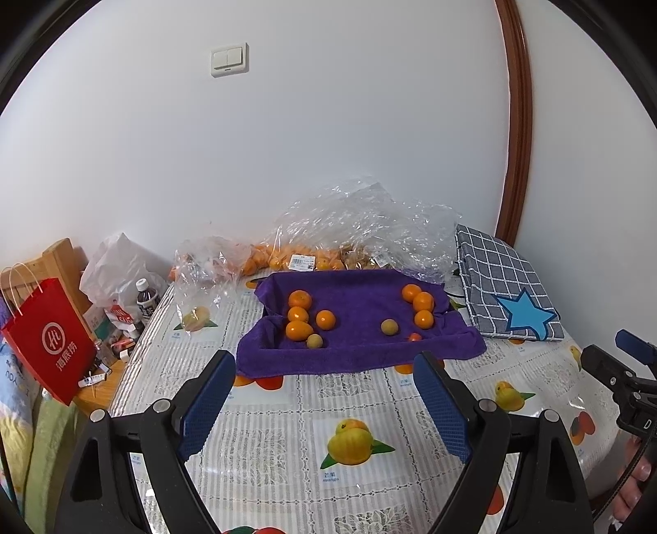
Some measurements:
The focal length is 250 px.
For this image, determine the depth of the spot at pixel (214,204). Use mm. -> 577
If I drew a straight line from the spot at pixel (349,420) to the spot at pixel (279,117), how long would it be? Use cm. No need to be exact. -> 60
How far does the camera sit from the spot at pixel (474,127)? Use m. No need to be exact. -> 0.51
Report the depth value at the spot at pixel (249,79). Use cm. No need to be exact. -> 42
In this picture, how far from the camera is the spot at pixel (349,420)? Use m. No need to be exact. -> 0.28
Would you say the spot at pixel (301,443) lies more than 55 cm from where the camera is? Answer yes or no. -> no
